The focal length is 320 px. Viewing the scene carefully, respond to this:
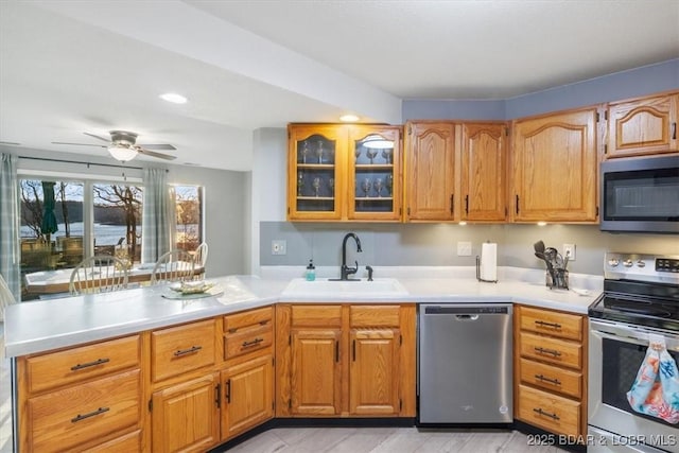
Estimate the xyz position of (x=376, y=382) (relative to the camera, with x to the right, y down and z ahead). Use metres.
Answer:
(0.24, 1.03, 2.11)

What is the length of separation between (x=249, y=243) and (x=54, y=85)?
4.95 meters

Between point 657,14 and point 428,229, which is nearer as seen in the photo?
point 657,14

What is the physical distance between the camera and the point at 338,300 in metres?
2.09

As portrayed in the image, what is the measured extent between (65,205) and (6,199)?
2.07ft

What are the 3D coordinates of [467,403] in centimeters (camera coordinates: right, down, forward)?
(83, 116, 208)

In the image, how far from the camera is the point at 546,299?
6.48 ft

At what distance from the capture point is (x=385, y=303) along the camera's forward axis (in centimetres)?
209

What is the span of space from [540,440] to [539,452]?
116 mm

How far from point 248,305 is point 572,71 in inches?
103

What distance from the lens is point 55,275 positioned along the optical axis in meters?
4.04

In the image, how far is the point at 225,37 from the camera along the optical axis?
1644mm

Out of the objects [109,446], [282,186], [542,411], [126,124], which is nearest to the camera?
[109,446]

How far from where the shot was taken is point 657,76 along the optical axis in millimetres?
2021

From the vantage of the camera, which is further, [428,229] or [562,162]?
[428,229]

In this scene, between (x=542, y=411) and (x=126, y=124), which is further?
(x=126, y=124)

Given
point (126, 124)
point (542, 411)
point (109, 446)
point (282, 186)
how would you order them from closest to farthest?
point (109, 446) < point (542, 411) < point (282, 186) < point (126, 124)

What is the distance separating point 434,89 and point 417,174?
65 centimetres

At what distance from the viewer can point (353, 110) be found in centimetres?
226

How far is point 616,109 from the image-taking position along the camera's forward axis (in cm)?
201

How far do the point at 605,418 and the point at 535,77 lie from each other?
2153 millimetres

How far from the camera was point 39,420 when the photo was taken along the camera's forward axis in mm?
1250

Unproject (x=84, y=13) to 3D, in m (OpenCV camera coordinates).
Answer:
(-1.02, -0.85, 1.27)
